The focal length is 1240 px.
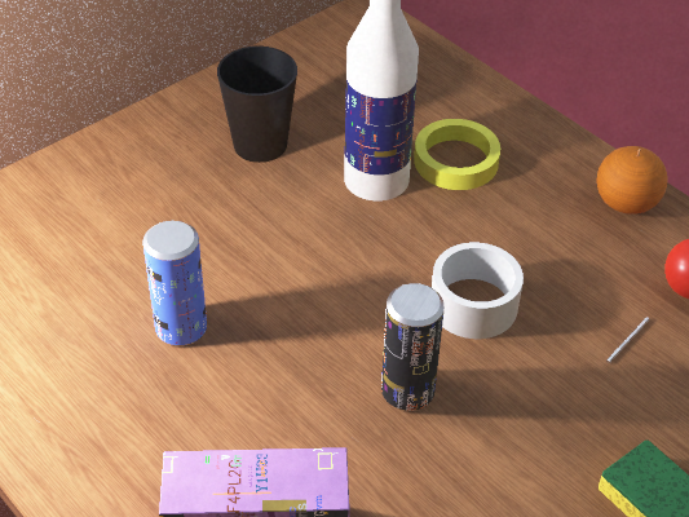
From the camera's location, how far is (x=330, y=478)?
1043 mm

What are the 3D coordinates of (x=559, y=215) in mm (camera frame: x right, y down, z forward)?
(244, -49, 1403)

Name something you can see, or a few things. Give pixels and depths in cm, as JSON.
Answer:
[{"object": "sponge", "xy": [661, 498], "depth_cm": 111.1}, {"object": "can", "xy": [176, 282], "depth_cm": 118.7}, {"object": "bottle", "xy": [380, 88], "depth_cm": 129.6}]

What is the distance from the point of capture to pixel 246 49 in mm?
1426

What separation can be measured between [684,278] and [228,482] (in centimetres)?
53.8

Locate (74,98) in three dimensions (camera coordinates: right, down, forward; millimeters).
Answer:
(-318, -188, 1455)

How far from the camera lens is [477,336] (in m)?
1.271

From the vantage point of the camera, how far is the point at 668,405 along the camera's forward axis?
1219 mm

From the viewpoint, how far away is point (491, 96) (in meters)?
1.549

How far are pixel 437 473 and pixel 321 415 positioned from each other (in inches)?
5.05

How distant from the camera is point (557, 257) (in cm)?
135.6

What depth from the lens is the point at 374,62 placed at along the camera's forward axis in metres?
1.277

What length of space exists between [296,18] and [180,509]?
0.819 m

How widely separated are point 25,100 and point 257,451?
567 millimetres

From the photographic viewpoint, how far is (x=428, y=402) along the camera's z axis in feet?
3.961
